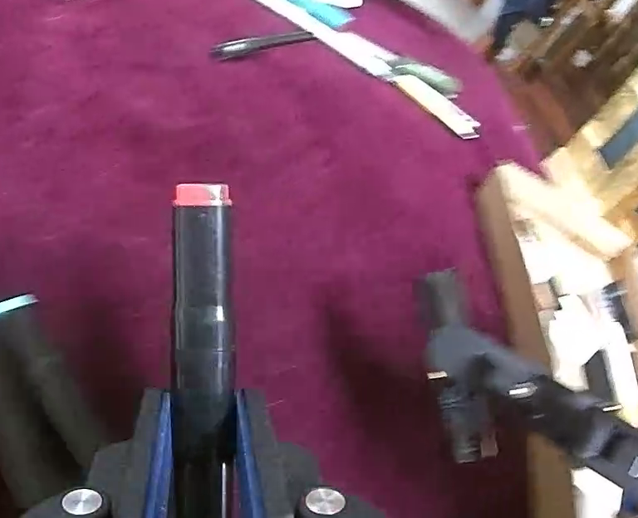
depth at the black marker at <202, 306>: 119 mm
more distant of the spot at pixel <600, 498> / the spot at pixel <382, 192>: the spot at pixel <382, 192>
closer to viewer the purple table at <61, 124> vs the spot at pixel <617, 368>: the purple table at <61, 124>
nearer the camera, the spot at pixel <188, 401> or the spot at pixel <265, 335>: the spot at pixel <188, 401>
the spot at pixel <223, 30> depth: 370 mm
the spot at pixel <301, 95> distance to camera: 367 mm
